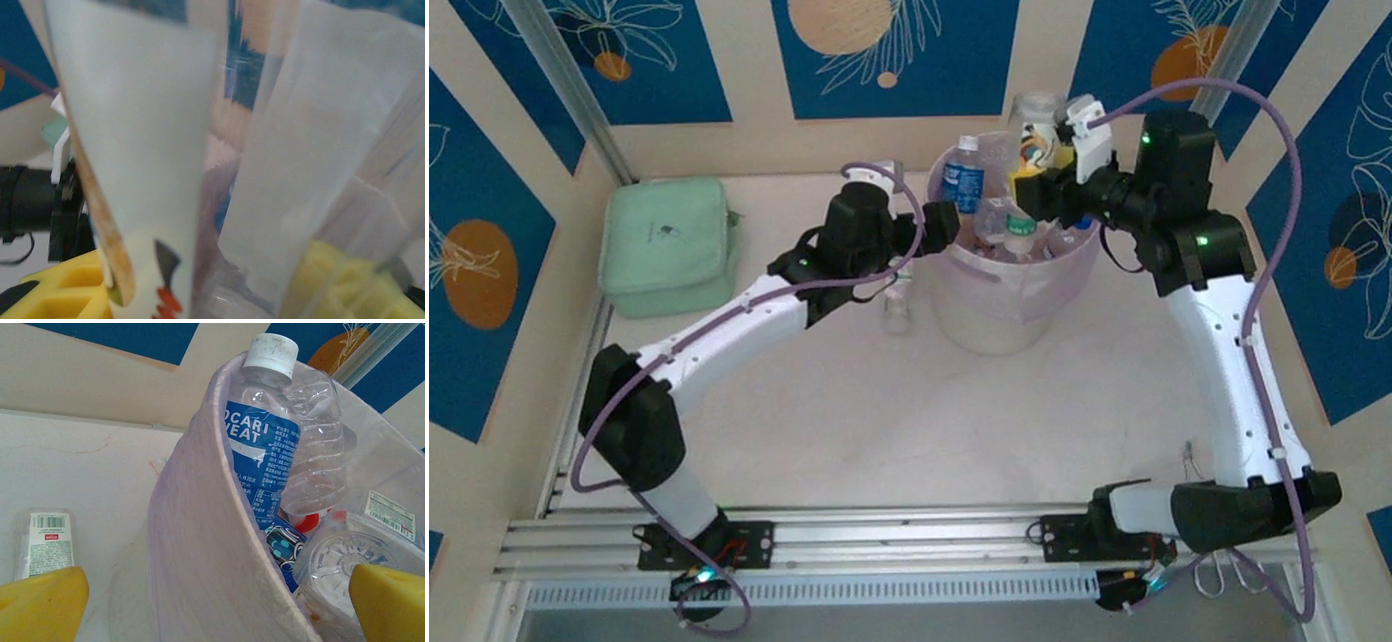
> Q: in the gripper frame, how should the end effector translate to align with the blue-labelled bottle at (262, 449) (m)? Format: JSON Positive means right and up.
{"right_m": 0.026, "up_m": 0.025}
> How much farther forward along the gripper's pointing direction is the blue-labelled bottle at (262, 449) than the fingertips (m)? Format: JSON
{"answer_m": 0.070}
